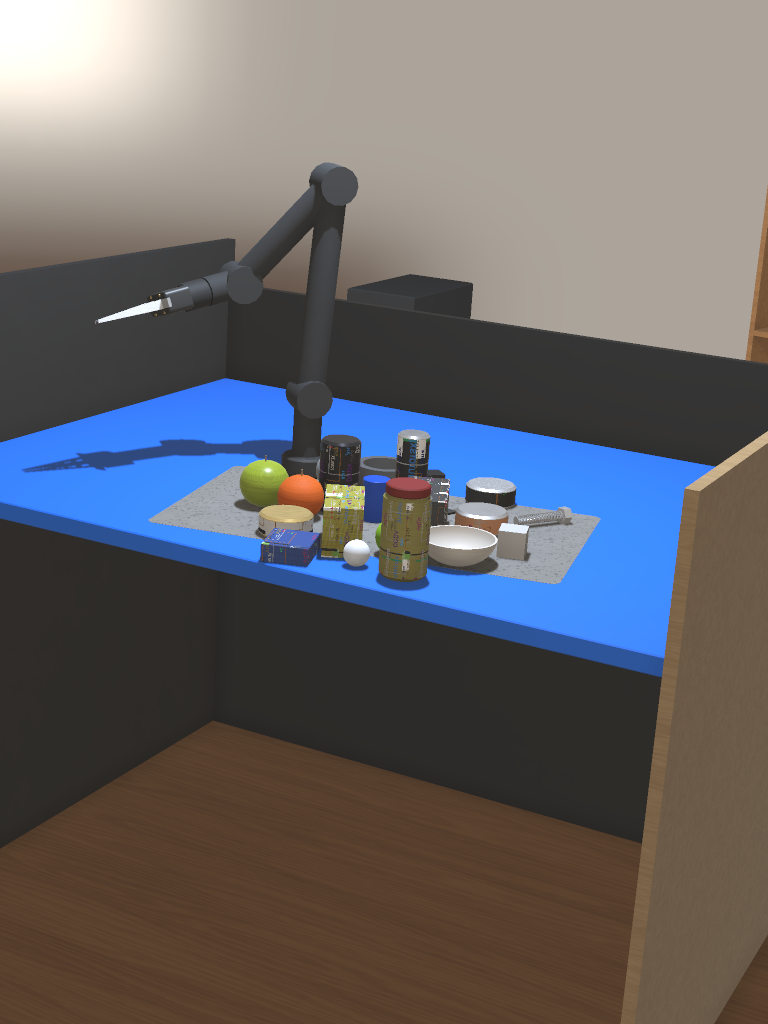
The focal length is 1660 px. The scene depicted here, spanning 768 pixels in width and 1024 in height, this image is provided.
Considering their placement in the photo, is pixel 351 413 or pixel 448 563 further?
pixel 351 413

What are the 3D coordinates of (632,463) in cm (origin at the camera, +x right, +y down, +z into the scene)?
(47.1, -9.2, 314.5)

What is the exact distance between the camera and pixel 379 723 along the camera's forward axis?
365.5 cm

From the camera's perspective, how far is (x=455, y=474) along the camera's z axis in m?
2.99

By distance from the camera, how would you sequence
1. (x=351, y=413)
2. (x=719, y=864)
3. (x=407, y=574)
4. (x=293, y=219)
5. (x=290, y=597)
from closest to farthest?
1. (x=407, y=574)
2. (x=719, y=864)
3. (x=293, y=219)
4. (x=351, y=413)
5. (x=290, y=597)

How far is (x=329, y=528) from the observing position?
2472 millimetres

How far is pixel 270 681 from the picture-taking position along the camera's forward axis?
12.364ft

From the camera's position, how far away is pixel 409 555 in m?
2.38

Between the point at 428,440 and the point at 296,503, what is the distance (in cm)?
24.4

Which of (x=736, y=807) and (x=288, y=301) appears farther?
(x=288, y=301)

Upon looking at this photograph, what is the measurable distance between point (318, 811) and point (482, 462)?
0.87m

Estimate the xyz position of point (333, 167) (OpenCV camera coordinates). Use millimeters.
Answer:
(-84, -572, 2756)

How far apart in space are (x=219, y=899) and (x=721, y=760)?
1.08 meters

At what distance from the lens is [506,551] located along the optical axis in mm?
2535

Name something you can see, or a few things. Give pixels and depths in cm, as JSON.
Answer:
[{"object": "box", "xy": [342, 518], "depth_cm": 246.7}, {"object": "bowl", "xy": [460, 544], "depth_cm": 254.6}]

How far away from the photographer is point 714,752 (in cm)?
243.5

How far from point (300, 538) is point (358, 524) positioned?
0.09 meters

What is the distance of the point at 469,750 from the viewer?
3562 mm
